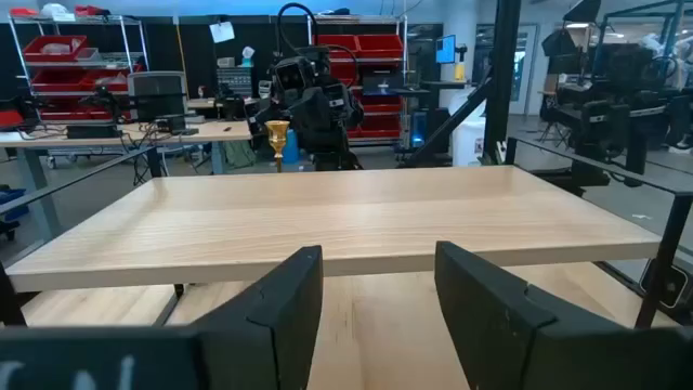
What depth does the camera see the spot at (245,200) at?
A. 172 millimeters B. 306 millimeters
B. 306 millimeters
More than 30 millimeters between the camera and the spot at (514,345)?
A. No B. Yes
B. Yes
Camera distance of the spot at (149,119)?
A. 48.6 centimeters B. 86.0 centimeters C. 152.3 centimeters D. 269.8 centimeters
D. 269.8 centimeters
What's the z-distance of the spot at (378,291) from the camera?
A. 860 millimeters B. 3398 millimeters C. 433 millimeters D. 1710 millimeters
C. 433 millimeters
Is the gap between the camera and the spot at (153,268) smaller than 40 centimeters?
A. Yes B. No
A. Yes
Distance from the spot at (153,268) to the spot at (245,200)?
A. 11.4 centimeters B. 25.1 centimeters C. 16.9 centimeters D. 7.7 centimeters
A. 11.4 centimeters
